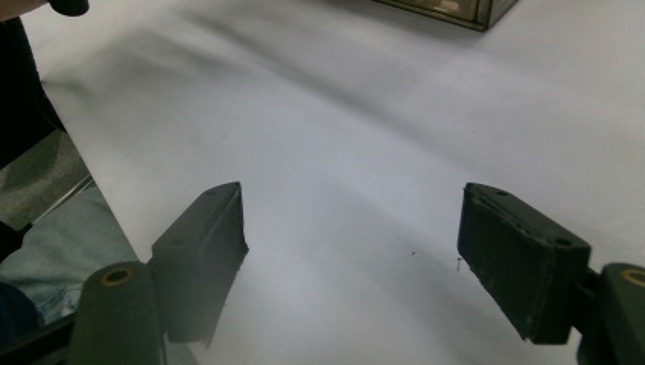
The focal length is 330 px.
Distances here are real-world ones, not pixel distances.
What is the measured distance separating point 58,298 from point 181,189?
0.178 metres

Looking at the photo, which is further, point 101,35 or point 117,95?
point 101,35

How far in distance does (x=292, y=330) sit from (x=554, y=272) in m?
0.102

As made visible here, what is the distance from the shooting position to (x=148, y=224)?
0.606ft

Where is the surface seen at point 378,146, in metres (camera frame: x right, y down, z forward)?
(0.029, -0.018, 0.170)

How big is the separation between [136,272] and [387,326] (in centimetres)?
9.6

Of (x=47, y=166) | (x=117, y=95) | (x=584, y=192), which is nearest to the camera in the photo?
(x=584, y=192)

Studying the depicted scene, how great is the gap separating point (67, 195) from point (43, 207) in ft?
0.332

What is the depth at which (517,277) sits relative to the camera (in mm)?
71

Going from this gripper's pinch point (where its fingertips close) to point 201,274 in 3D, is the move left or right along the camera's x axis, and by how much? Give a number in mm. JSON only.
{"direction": "left", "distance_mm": 34}

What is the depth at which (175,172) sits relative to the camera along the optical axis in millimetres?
200

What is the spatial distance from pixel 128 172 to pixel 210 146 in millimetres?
58

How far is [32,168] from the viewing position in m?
1.373

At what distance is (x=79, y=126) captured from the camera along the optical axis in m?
0.252

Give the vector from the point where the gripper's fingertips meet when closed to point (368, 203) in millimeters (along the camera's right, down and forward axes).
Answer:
(13, 3, 43)

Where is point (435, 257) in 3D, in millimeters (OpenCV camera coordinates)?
(47, 31, 135)

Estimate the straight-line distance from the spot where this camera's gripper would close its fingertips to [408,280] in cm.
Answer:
4.7

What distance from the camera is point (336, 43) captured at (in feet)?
0.724

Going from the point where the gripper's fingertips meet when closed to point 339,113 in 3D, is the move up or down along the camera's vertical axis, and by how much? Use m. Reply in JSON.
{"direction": "up", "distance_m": 0.046}

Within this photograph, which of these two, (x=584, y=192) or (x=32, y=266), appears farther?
(x=32, y=266)

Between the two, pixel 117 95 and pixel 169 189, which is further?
pixel 117 95

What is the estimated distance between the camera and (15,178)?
1.365 m

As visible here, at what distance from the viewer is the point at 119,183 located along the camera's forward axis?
0.681 feet

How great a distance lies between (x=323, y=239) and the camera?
0.500 feet

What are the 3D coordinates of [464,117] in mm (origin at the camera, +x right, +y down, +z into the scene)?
(72, -32, 165)

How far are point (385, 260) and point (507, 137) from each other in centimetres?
8.2

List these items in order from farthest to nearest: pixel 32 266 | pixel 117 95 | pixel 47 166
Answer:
pixel 47 166 > pixel 32 266 > pixel 117 95
